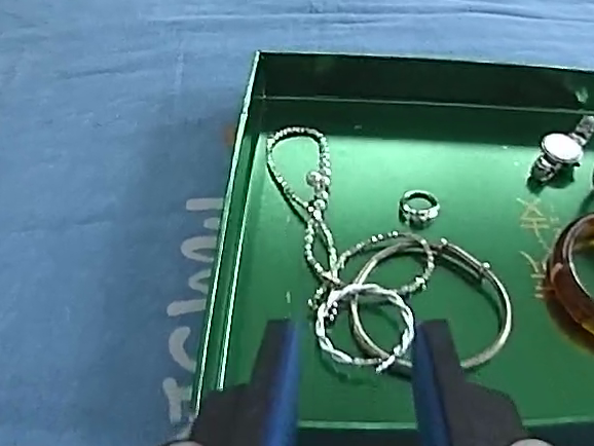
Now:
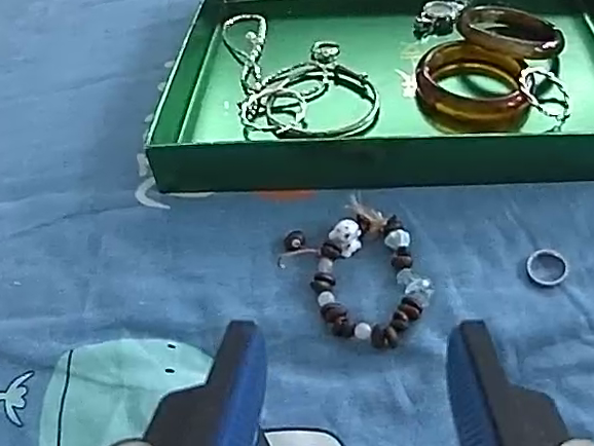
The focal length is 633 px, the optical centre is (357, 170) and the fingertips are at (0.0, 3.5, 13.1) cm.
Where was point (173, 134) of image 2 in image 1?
[220, 348]
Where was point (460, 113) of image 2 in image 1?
out of view
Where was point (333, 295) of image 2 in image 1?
out of view
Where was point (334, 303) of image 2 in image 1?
out of view
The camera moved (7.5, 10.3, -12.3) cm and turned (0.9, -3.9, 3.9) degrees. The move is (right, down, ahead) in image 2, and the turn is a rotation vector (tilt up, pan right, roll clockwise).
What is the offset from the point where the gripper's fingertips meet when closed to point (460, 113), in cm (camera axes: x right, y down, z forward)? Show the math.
In image 1: out of view, so can't triangulate
Depth ~ 36.8 cm
Right of the camera = (x - centre x) * depth / focal length = (460 - 357) * 36.8 / 633 = 6.0 cm
Down from the camera = (y - centre y) * depth / focal length = (113 - 170) * 36.8 / 633 = -3.3 cm
Offset = (right, down, depth) - fingertips = (6.0, -3.3, 36.8) - (0.0, 3.5, 13.1) = (6.0, -6.8, 23.7) cm
Is that point where the fingertips would close? no
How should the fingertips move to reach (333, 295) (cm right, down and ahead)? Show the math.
In image 1: out of view, so can't triangulate
Depth ~ 29.5 cm
Right of the camera = (x - centre x) * depth / focal length = (333 - 357) * 29.5 / 633 = -1.1 cm
Down from the camera = (y - centre y) * depth / focal length = (295 - 170) * 29.5 / 633 = 5.8 cm
Offset = (right, down, depth) - fingertips = (-1.1, 5.8, 29.5) - (0.0, 3.5, 13.1) = (-1.1, 2.3, 16.4) cm
Is that point where the fingertips would close? no
